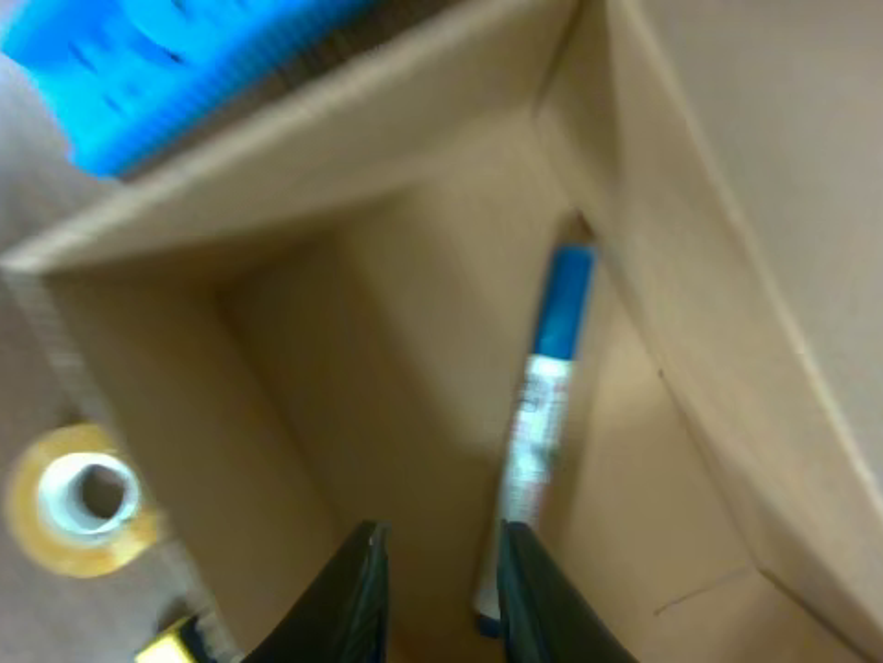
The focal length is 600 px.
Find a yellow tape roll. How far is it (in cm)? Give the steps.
Position in the image: (80, 542)
Edges: (33, 445), (116, 569)
Span in pixels = sqrt((116 - 33)^2 + (569 - 445)^2) = 149 px
Real span ≈ 5.2 cm
Depth = focal length * real span / span in pixels = 600 * 5.2 / 149 = 20.9 cm
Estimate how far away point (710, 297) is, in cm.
14.1
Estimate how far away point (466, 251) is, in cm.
21.4
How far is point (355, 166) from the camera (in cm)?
15.8
